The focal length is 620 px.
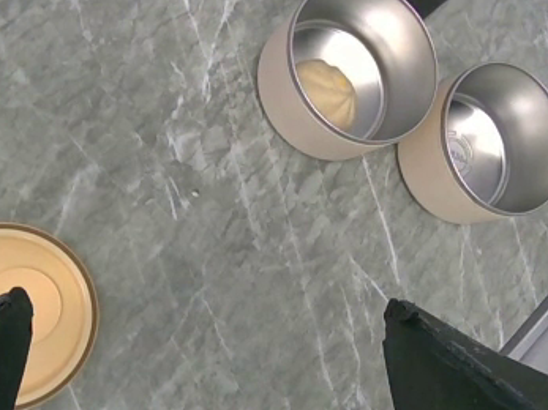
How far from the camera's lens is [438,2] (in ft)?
1.667

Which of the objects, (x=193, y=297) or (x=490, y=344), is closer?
(x=193, y=297)

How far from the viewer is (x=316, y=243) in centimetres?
45.9

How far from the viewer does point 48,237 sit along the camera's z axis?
37.1 centimetres

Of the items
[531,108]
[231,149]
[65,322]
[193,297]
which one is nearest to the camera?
[65,322]

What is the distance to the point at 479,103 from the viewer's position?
518 millimetres

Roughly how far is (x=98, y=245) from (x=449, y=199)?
0.254m

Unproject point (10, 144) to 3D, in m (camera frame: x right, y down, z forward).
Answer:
(-0.166, -0.038, 0.381)

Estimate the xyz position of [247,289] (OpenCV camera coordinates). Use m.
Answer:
(-0.019, 0.059, 0.431)

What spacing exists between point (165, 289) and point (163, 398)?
0.071 m

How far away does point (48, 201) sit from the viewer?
385 millimetres

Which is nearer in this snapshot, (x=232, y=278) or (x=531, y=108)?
(x=232, y=278)

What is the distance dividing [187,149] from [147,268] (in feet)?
0.288

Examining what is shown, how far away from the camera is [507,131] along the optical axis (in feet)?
1.722

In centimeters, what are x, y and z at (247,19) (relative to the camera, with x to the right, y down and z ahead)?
(-2.1, -13.6, 46.3)

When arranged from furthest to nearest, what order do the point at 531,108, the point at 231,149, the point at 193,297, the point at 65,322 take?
1. the point at 531,108
2. the point at 231,149
3. the point at 193,297
4. the point at 65,322

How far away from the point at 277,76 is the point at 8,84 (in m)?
0.175

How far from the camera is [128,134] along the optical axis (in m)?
0.413

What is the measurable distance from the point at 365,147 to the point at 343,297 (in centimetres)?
11.4

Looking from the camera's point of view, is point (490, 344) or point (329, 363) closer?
point (329, 363)

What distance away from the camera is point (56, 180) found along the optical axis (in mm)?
389

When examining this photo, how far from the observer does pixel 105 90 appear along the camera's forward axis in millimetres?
411

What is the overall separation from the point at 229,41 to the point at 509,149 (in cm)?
24.9
